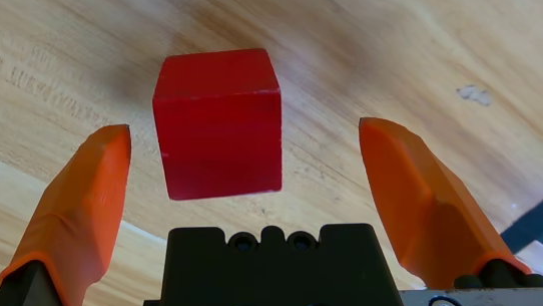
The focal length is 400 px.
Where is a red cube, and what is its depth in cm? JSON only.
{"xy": [217, 120], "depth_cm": 12.3}
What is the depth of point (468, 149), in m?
0.18
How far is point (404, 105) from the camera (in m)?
0.17
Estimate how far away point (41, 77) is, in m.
0.16
